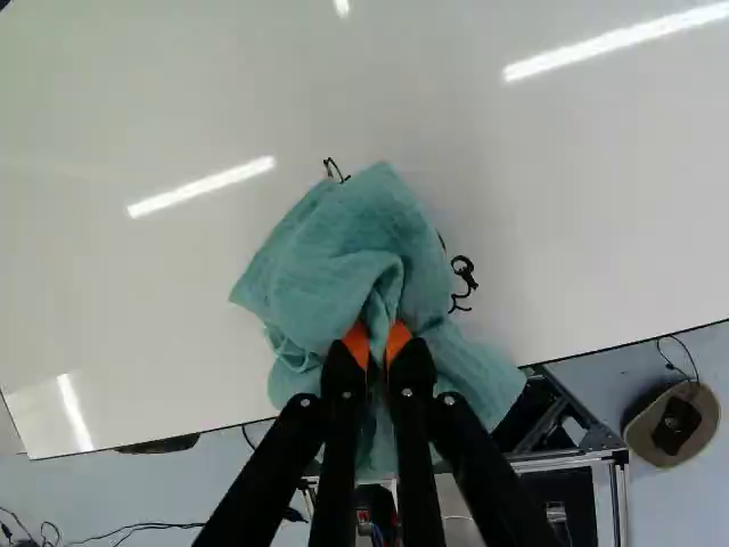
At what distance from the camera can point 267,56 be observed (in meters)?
0.20

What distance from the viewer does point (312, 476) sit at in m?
0.46

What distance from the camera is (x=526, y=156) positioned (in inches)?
7.04

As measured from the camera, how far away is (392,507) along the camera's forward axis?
1.863ft

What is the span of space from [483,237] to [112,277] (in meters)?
0.32

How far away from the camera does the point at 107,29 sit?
21.7 centimetres

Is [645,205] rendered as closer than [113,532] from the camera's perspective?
Yes

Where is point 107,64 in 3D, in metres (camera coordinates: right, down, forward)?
(-0.227, -0.186, 0.221)

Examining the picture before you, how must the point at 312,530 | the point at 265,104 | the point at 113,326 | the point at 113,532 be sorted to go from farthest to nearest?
the point at 113,532, the point at 113,326, the point at 265,104, the point at 312,530

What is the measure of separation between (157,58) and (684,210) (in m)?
0.40

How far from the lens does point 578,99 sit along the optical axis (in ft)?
0.56

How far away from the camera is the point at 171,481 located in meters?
1.31

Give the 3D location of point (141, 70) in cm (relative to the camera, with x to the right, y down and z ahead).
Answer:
(-19.1, -17.5, 21.6)

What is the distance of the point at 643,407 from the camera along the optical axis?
0.91m

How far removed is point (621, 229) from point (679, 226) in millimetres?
35

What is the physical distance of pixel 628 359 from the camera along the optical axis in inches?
35.53

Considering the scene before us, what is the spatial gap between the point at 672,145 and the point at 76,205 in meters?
0.47

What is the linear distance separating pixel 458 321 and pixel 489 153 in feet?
0.39

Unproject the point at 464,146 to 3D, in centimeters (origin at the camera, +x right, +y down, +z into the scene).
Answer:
(6.1, -9.3, 18.4)

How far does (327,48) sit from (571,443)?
65.4 centimetres

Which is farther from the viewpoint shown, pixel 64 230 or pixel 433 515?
pixel 64 230

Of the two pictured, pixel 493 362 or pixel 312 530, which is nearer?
pixel 312 530

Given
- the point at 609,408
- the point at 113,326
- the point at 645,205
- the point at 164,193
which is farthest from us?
the point at 609,408
